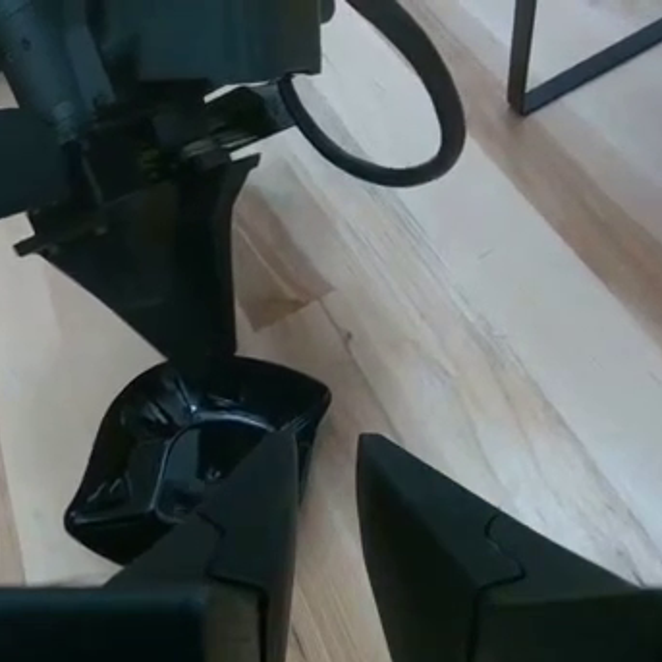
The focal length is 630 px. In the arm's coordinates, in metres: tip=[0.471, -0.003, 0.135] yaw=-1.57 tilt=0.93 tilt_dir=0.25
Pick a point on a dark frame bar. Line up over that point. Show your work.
Dark frame bar: pixel (525, 99)
Going straight down, the gripper lands at: (415, 586)
Gap right in the picture: about 0.076 m
Gap up in the picture: about 0.208 m
Picture right, in the arm's axes = (cos(yaw), sin(yaw)) = (cos(-1.57), sin(-1.57)) = (0.001, -1.000)
Picture up, in the arm's axes = (-sin(yaw), cos(yaw)) = (1.000, 0.001)
Move = gap right * picture right + gap up * picture up = 0.076 * (0.001, -1.000) + 0.208 * (1.000, 0.001) = (0.208, -0.076) m
New position = tip + move = (0.471, -0.003) + (0.208, -0.076) = (0.679, -0.079) m
Distance to move = sqrt(0.208^2 + (-0.076)^2) = 0.221 m
Lined up already (within 0.02 m)? 0.221 >= 0.02, so no
